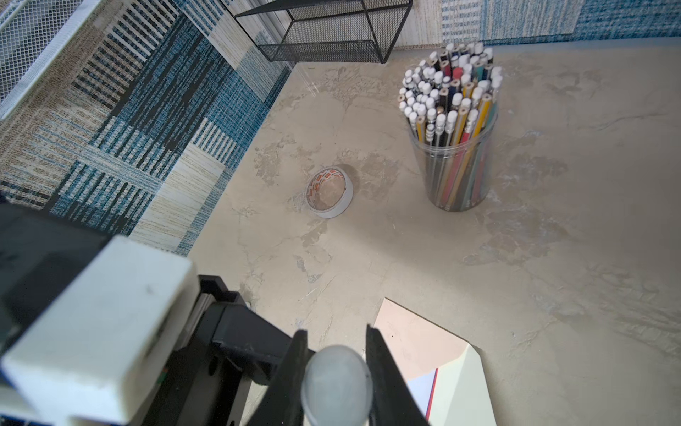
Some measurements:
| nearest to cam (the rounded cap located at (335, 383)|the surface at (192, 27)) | rounded cap located at (335, 383) |
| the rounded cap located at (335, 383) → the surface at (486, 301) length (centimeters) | 27.9 |
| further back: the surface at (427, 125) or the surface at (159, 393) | surface at (427, 125) |
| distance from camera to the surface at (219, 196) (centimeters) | 68.8 |
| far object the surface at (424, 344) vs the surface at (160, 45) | surface at (160, 45) |
